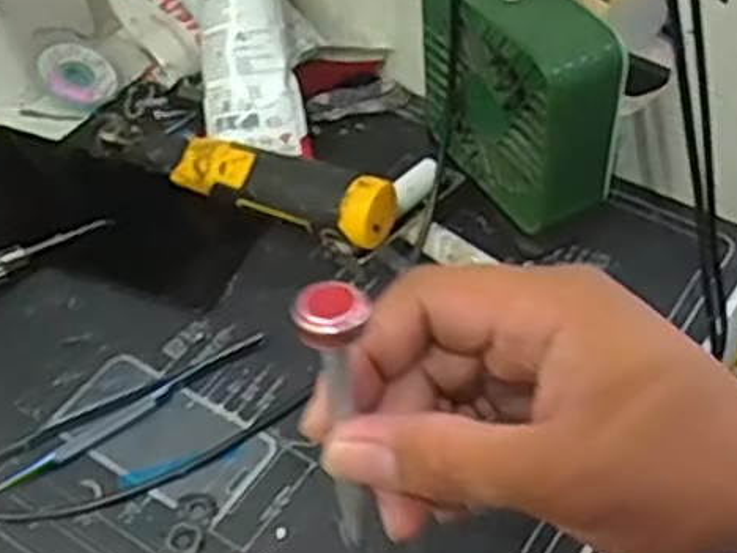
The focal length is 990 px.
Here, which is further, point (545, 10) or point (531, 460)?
point (545, 10)

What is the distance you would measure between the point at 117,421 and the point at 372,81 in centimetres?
24.1

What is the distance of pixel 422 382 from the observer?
0.279 m

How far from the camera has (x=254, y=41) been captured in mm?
496

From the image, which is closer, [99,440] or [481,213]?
[99,440]

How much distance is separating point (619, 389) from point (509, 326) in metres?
0.034

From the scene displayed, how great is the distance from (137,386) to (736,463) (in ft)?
0.849

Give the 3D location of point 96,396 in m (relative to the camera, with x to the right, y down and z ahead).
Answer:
(-0.115, 0.051, 0.425)

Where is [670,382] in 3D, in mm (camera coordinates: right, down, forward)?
(79, 28, 253)

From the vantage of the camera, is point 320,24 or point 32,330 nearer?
point 32,330

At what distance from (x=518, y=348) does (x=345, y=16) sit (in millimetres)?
324

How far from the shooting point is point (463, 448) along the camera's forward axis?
0.808ft

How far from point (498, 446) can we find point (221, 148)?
0.270 meters

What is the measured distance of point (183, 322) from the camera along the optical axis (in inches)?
17.83

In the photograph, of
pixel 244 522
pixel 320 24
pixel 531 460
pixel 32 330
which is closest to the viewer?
pixel 531 460

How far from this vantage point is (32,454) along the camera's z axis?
409 millimetres

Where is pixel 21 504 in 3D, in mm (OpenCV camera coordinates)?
(-137, 91, 395)

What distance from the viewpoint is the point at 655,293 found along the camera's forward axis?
46.6cm

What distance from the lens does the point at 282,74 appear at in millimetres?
494

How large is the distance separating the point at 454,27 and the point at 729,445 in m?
0.234

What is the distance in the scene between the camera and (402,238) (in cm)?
46.8

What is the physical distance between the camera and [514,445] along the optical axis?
0.246 meters

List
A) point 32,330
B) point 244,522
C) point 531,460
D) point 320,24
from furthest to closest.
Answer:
point 320,24 → point 32,330 → point 244,522 → point 531,460
